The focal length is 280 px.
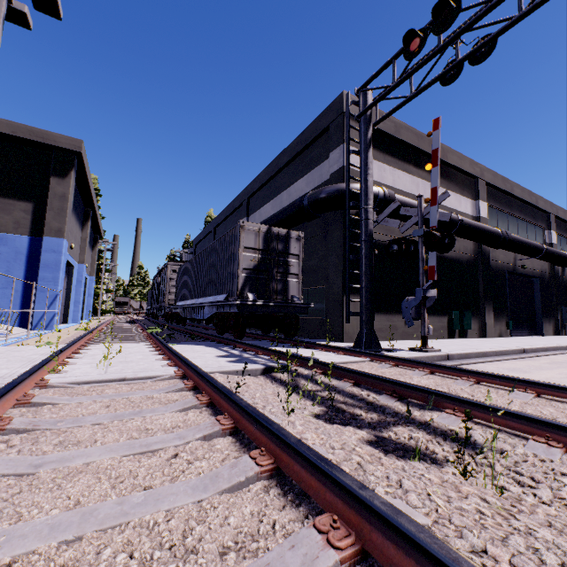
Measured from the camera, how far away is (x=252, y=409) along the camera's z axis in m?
2.53

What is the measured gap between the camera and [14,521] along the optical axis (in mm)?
1472

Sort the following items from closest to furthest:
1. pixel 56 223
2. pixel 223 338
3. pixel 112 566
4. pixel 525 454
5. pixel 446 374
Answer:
pixel 112 566, pixel 525 454, pixel 446 374, pixel 223 338, pixel 56 223

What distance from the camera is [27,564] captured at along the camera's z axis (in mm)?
1227

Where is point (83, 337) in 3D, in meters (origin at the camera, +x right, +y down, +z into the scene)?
(-6.12, 1.64, 8.69)

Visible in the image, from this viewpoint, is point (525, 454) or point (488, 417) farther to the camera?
point (488, 417)

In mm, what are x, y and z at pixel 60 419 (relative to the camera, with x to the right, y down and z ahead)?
(-2198, 1342, 2797)

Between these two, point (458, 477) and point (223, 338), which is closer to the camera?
point (458, 477)

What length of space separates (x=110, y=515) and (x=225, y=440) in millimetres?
1033

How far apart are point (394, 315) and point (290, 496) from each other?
12.7 m

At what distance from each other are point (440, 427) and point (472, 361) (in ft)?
22.7

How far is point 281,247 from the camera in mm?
10148

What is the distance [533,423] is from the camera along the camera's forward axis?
8.95ft

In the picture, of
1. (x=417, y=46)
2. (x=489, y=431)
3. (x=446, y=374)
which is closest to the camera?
(x=489, y=431)

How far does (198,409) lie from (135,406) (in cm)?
76

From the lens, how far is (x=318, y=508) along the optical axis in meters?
1.62

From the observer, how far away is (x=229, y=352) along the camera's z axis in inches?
301

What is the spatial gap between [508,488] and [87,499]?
2853mm

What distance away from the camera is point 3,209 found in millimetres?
14977

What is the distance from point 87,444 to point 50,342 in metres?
8.42

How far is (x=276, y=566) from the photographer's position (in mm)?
1215

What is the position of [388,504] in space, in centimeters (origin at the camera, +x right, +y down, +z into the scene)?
(48, 102, 131)

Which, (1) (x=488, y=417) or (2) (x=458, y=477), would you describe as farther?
(1) (x=488, y=417)
